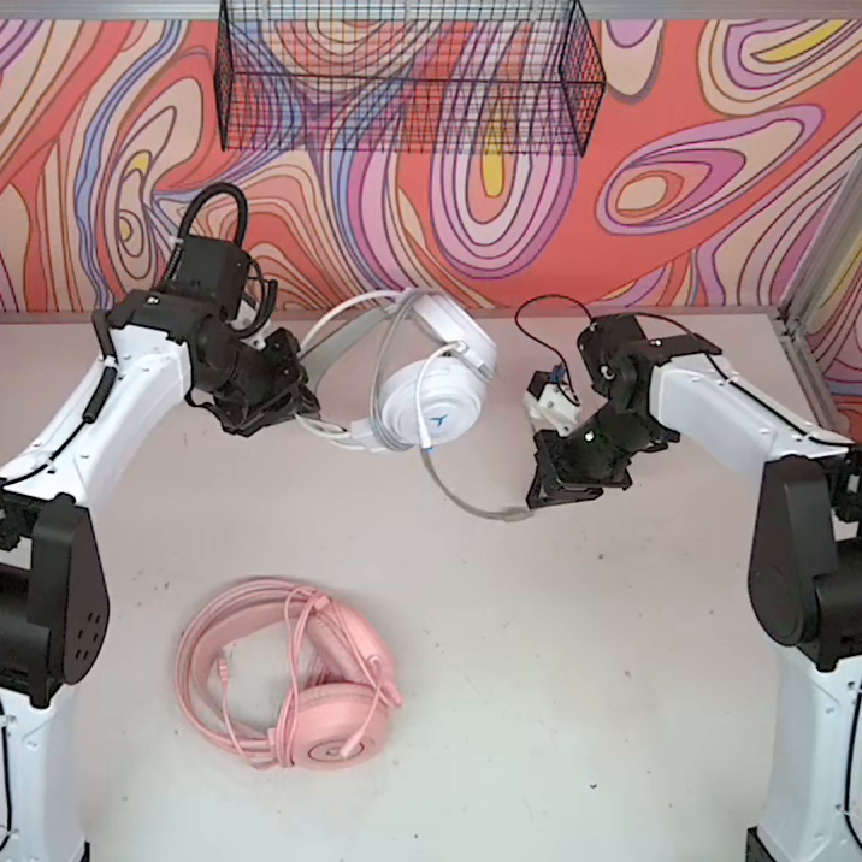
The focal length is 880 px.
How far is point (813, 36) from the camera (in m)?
0.997
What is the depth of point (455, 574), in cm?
98.3
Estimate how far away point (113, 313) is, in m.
0.683
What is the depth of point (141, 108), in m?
1.050
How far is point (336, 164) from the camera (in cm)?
111.0
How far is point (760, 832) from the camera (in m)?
0.683
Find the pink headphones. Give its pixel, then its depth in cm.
(343, 704), 79.4 cm
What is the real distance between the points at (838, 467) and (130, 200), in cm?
86.9
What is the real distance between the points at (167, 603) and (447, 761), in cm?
33.4
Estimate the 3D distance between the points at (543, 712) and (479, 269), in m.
0.608
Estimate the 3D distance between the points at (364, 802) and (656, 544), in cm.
43.9
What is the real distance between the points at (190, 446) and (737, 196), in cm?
78.0
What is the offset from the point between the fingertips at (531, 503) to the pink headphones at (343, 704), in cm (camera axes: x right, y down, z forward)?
-21.2, 15.9, -19.3
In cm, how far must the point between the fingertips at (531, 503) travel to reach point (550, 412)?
10.9
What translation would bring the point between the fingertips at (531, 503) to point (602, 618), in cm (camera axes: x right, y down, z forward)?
6.9, 11.9, -3.4
